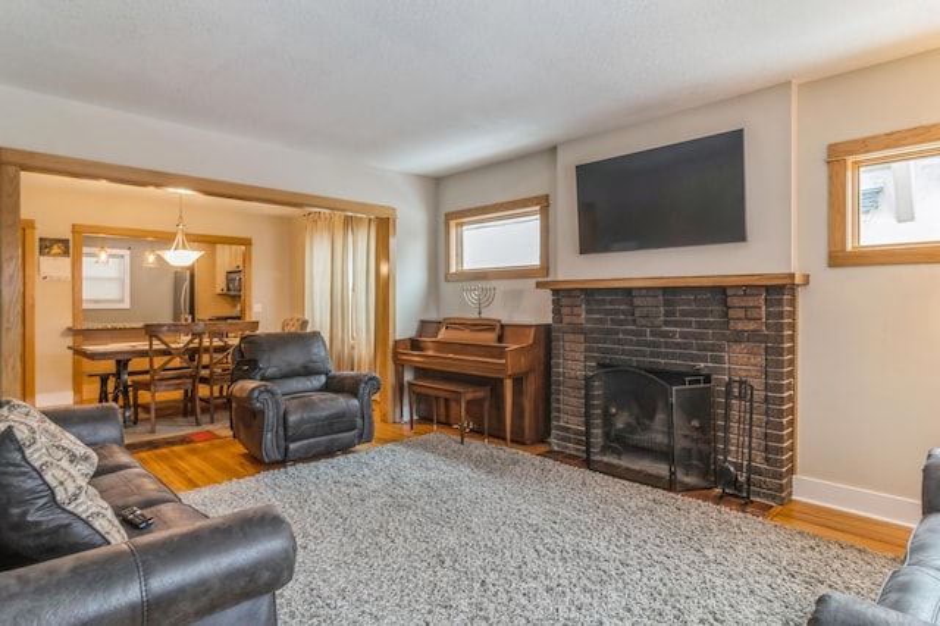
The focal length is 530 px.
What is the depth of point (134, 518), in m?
1.772
